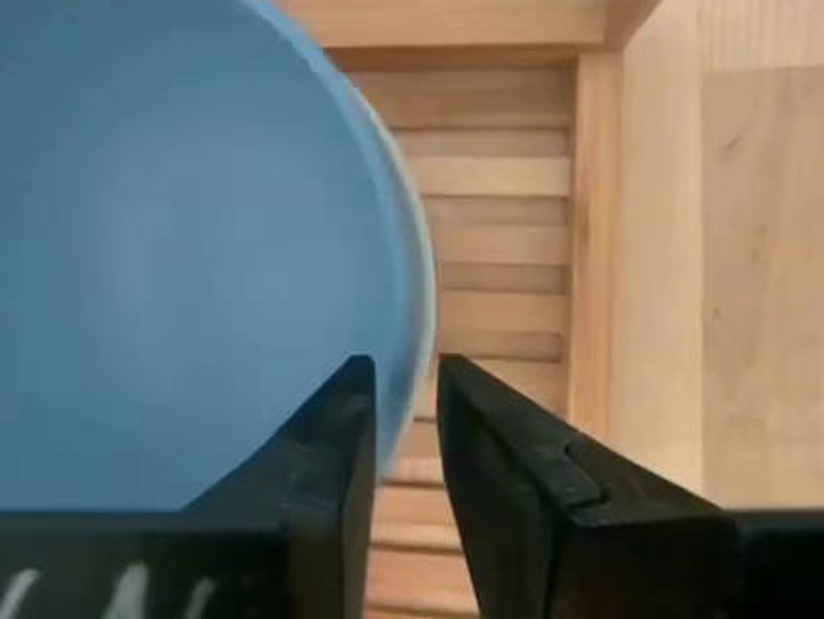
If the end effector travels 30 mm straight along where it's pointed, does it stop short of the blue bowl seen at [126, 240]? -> Yep
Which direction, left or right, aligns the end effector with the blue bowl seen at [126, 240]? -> Left
